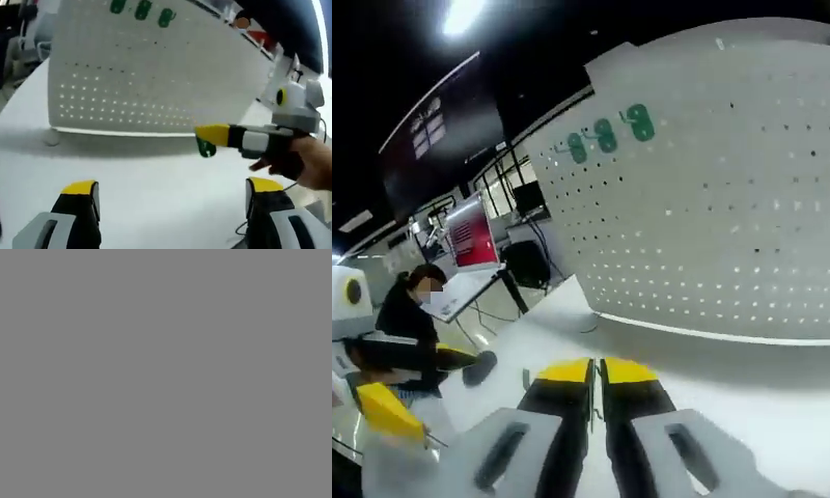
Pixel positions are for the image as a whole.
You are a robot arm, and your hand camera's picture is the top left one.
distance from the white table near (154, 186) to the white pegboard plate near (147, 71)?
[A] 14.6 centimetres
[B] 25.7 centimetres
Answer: B
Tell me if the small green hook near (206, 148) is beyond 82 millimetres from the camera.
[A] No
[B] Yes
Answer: B
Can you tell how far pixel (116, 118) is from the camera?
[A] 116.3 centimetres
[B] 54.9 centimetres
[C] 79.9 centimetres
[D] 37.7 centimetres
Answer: D
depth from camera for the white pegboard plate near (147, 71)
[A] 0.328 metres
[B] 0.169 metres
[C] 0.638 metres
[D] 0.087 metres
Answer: A
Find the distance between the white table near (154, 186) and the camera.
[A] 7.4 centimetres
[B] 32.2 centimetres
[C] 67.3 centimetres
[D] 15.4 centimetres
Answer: B
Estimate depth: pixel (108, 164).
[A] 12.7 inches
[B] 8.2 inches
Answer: A
